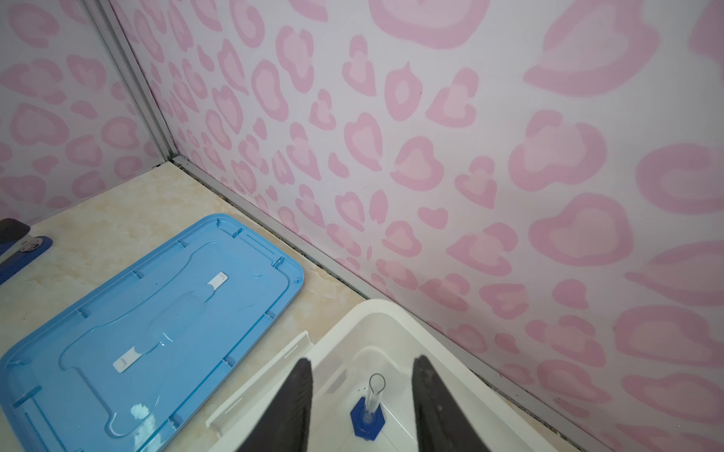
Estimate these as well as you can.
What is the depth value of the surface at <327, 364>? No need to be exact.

22 cm

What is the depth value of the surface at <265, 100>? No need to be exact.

36 cm

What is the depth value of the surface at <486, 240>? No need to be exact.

28 cm

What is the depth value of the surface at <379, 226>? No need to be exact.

37 cm

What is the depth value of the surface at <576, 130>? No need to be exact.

19 cm

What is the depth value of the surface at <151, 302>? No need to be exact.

39 cm

